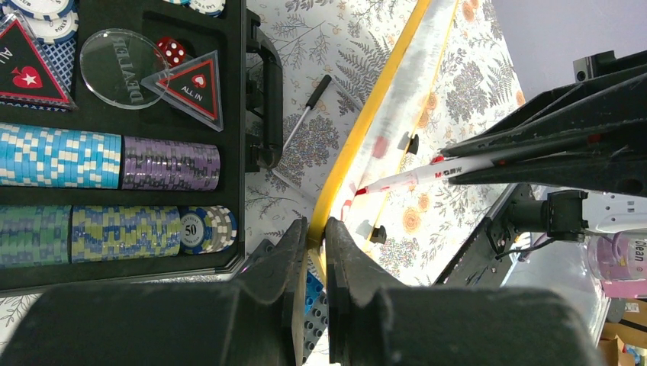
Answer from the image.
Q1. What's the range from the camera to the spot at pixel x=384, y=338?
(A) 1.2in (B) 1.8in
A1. (A) 1.2in

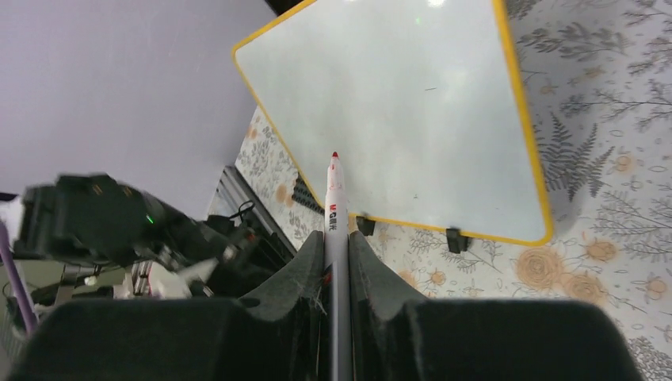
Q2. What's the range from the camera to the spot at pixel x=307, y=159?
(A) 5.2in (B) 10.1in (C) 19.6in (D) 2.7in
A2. (C) 19.6in

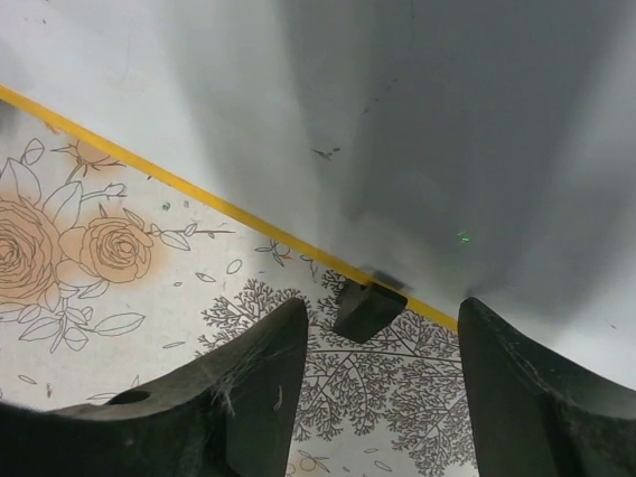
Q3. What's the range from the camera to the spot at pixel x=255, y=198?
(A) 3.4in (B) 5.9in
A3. (B) 5.9in

